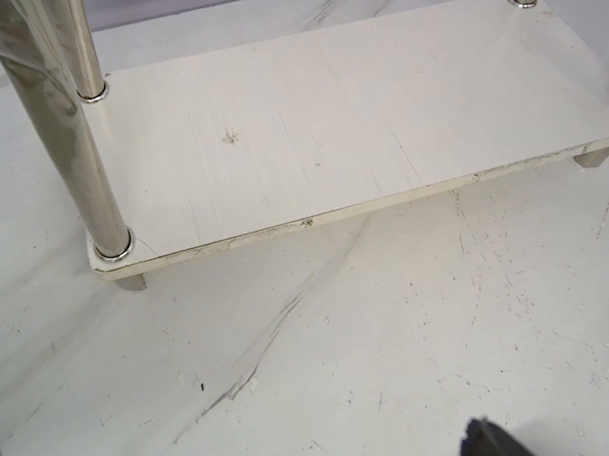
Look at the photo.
how far away is point (501, 415) from the camera in this shot
Around 0.39 m
Does the gap between the lens and point (551, 436) exceed 0.7 m? Reply YES or NO.
NO
how far away is point (364, 283) from point (258, 48)
Around 0.23 m
Please report how much more distance separates the camera from point (119, 1) than from point (364, 283).
Around 0.14 m
Is the gap between the camera and point (258, 48) smaller than 0.3 m? Reply YES or NO.
NO
What's the z-distance of point (375, 299) from the camera?
Around 0.42 m
How far does the camera sit from point (590, 382)?
Around 0.41 m
Next, the distance between point (501, 415) and point (375, 299).
Around 0.11 m
